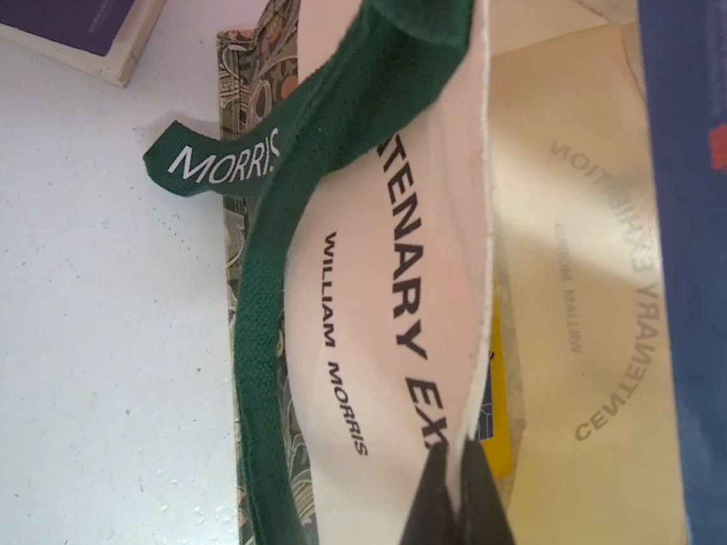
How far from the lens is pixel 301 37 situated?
189mm

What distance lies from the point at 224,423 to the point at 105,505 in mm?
60

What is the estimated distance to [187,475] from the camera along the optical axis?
27.1 cm

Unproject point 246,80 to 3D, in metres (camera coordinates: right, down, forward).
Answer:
(-0.068, -0.109, 0.268)

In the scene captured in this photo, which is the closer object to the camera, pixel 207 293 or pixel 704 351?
pixel 704 351

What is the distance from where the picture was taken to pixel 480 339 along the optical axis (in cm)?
9.2

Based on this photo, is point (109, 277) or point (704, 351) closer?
point (704, 351)

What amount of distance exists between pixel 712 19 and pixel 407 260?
3.27 inches

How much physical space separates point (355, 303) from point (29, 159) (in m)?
0.209

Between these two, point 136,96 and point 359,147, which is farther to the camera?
point 136,96

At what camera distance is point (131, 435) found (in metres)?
0.263

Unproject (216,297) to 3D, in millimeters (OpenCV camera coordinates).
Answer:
(-82, 12, 275)

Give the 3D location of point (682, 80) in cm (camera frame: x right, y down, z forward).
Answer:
(6.1, -3.5, 6.9)

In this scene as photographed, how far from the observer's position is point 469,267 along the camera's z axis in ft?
0.315

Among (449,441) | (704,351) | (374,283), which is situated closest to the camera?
(704,351)

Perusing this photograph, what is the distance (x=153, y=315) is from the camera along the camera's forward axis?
266 millimetres

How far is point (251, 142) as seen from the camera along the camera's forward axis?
0.222m

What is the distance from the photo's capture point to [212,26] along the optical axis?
275mm

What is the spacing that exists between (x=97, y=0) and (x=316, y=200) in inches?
6.84

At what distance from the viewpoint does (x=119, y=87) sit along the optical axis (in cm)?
26.1

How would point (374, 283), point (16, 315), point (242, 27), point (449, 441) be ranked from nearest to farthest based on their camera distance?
point (449, 441), point (374, 283), point (16, 315), point (242, 27)

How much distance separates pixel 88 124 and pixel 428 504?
10.33 inches

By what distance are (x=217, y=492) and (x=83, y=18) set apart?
0.796 feet
